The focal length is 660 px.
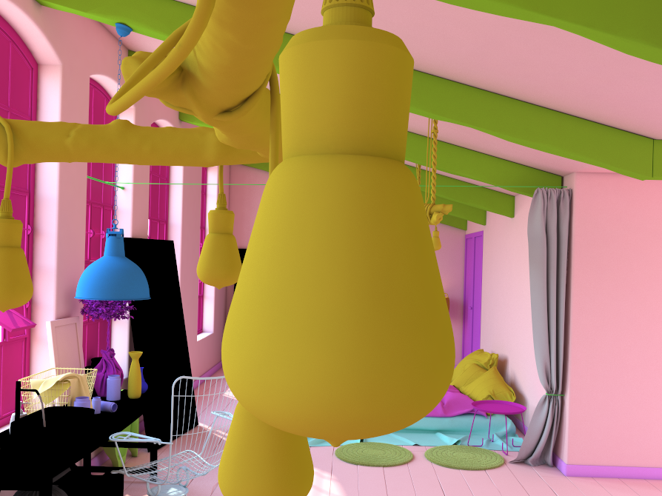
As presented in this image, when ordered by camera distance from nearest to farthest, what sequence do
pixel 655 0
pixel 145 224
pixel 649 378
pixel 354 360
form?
pixel 354 360
pixel 655 0
pixel 649 378
pixel 145 224

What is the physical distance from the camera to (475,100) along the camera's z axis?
468 centimetres

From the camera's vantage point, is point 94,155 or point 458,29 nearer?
point 94,155

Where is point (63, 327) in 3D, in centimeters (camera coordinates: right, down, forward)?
(-217, 64, 532)

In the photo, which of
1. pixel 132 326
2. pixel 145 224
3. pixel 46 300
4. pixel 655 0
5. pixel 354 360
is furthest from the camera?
pixel 145 224

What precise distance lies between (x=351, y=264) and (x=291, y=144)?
6 centimetres

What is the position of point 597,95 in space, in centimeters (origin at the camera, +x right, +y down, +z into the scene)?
(167, -96, 412)

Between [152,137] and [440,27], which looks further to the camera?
[440,27]

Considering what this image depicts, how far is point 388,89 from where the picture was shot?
0.88ft

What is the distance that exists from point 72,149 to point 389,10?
2.88m

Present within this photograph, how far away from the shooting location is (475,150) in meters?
6.69

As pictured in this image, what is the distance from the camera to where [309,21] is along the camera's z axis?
14.3ft

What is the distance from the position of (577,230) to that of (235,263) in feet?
18.1

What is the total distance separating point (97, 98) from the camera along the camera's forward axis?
6601 mm

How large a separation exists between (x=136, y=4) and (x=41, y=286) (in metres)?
2.32

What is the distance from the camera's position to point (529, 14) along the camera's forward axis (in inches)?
106

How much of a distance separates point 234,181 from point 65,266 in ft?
23.7

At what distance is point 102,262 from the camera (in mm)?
4675

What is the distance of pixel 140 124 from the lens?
23.8 ft

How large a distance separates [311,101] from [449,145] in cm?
662

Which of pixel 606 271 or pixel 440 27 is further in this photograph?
pixel 606 271

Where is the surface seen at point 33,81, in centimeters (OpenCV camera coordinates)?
(-236, -132, 526)

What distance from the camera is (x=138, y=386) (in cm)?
547
